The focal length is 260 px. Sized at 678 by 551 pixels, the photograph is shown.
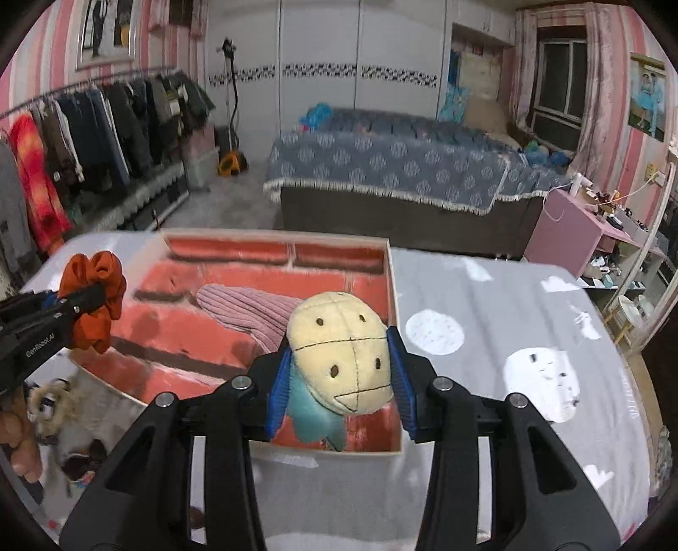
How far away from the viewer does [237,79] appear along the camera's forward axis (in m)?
2.430

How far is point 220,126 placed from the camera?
2594 millimetres

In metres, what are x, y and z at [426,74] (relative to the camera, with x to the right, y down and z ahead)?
(1.037, -2.308, 2.341)

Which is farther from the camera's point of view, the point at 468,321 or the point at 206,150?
the point at 206,150

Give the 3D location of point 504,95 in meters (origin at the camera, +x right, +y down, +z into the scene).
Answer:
(2.117, -2.221, 2.264)

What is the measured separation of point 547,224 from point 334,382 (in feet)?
5.764

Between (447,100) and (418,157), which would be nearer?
(418,157)

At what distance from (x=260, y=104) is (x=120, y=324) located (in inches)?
129.42

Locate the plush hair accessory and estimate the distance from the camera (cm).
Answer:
[339, 356], 10.0 cm

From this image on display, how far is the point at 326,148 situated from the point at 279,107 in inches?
85.07

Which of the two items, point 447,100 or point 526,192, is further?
point 447,100

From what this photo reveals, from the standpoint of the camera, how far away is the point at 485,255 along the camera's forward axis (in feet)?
5.053

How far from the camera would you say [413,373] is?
0.080m

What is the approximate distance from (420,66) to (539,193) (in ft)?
7.298

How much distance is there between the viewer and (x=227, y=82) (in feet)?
7.994

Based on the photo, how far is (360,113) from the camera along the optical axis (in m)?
2.560

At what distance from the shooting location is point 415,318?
262 mm

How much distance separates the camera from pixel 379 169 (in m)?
1.240
